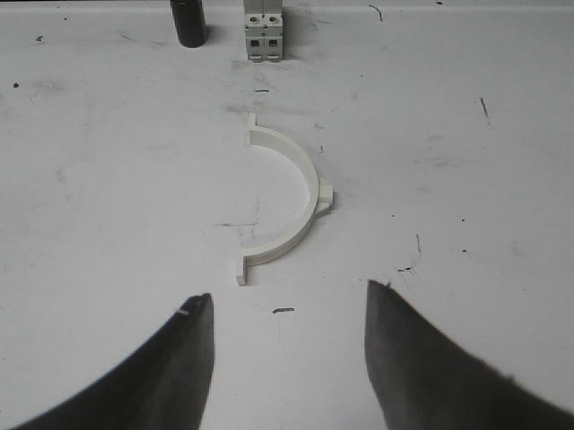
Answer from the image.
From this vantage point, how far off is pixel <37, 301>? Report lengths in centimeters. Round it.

33 centimeters.

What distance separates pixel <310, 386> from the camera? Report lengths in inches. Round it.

12 inches.

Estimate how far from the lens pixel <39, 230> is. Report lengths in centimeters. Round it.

36 centimeters.

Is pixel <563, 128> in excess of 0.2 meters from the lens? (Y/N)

Y.

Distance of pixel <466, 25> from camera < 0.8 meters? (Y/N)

Y.

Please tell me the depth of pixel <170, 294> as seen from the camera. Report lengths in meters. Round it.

0.33 meters.

